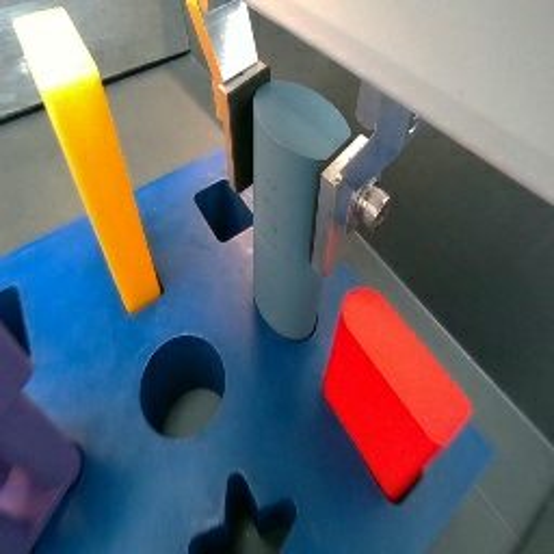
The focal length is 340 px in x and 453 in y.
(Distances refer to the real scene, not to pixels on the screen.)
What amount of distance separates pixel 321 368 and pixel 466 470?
7.7cm

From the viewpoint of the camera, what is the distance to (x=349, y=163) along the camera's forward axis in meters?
0.12

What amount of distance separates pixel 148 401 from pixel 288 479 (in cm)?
8.4

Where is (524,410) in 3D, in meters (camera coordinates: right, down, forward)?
(0.169, 0.067, 0.223)

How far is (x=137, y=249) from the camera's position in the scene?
174mm

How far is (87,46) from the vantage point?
0.39 metres

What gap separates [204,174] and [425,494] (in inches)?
8.06

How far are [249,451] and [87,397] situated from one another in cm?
8.5

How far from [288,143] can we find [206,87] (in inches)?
12.79

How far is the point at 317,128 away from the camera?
0.428 ft

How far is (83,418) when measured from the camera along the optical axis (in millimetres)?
164

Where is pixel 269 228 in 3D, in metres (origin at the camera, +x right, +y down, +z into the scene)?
(-0.001, -0.016, 0.152)

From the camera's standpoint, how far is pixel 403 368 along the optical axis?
12.4 centimetres

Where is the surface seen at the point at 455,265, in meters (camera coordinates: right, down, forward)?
(0.132, -0.006, 0.239)

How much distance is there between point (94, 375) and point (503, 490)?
24.0 centimetres

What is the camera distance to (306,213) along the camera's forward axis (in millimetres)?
139

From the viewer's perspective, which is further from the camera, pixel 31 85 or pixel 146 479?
pixel 31 85

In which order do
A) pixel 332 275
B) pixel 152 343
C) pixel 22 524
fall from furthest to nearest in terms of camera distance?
pixel 332 275
pixel 152 343
pixel 22 524

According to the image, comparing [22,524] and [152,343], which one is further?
[152,343]

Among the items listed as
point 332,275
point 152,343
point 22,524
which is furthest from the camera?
point 332,275

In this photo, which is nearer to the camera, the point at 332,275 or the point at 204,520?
the point at 204,520

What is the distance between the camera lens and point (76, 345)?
0.600 feet

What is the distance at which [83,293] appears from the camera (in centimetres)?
19.9
